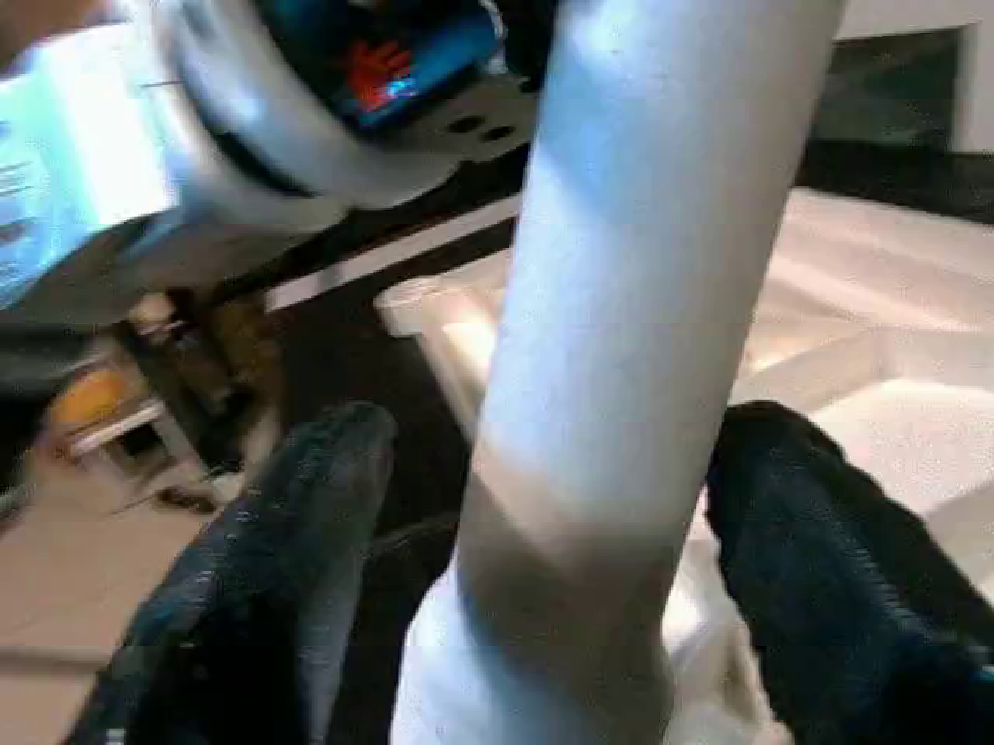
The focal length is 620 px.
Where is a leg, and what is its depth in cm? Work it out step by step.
Location: (637, 357)
Endpoints: (497, 343), (728, 399)
Size in the image = √((728 - 497)² + (399 - 343)²) = 238 px
Real size ≈ 3.4 cm
Depth = focal length · real size / size in the image = 620 · 3.4 / 238 = 8.9 cm
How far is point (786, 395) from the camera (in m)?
0.352
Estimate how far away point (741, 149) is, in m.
0.075
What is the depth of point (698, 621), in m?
0.238
